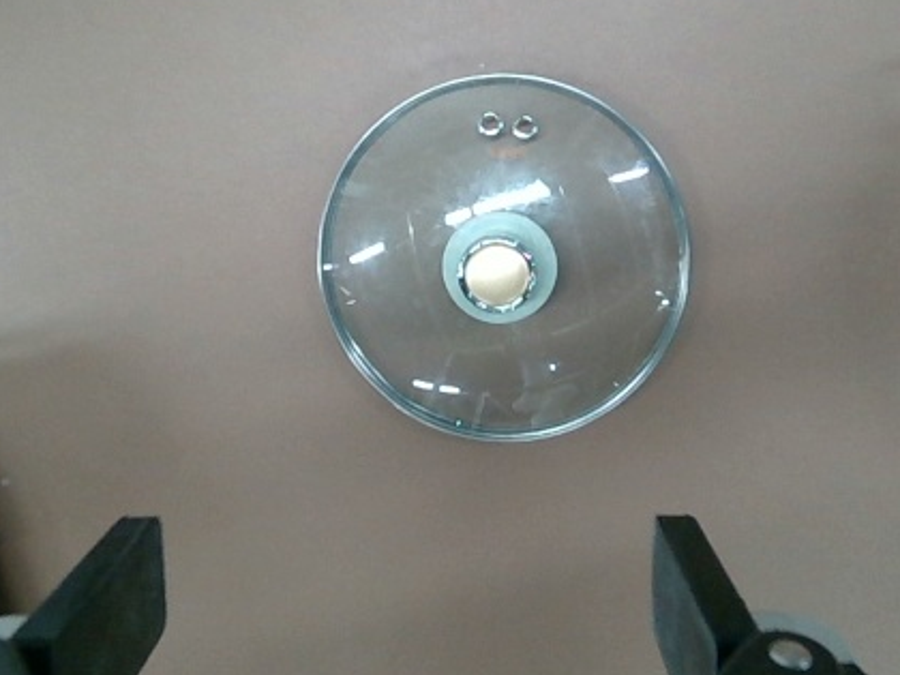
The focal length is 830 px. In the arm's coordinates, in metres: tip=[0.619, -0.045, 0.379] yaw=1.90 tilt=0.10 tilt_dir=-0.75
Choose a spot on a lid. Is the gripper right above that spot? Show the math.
Lid: at (506, 238)
Going straight down, the gripper lands at: (495, 248)
Offset right in the image ≈ 0.006 m
Offset up in the image ≈ 0.005 m
Image right, in the arm's axes = (cos(yaw), sin(yaw)) = (cos(1.90), sin(1.90)) = (-0.323, 0.946)
Image up, in the arm's axes = (-sin(yaw), cos(yaw)) = (-0.946, -0.323)
Move = offset right × image right + offset up × image up = 0.006 × (-0.323, 0.946) + 0.005 × (-0.946, -0.323) = (-0.007, 0.004) m
Target = tip + move = (0.619, -0.045) + (-0.007, 0.004) = (0.612, -0.041) m
Distance to move = √((-0.007)² + 0.004²) = 0.008 m
Lined up (within 0.02 m)? 0.008 < 0.02, so yes
